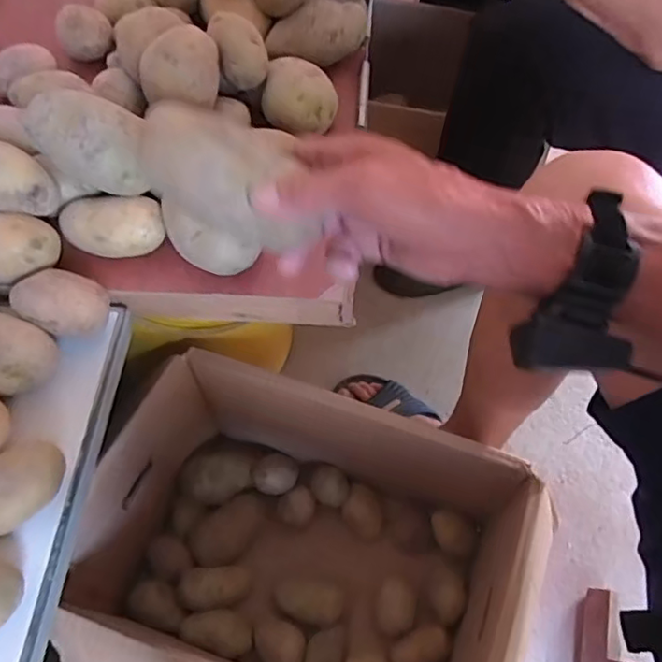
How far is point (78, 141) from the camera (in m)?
0.427
